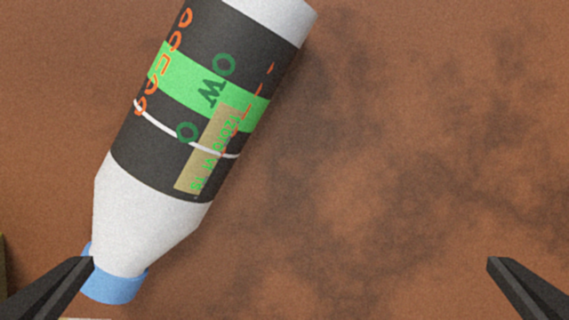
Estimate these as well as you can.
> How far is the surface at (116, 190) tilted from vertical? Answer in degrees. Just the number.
60
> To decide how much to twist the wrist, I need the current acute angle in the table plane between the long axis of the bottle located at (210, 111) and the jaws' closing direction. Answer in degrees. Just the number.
60
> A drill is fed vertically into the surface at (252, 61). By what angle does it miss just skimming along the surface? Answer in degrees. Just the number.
65
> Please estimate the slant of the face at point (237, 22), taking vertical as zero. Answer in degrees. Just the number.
88
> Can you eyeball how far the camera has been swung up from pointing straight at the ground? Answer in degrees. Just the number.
14
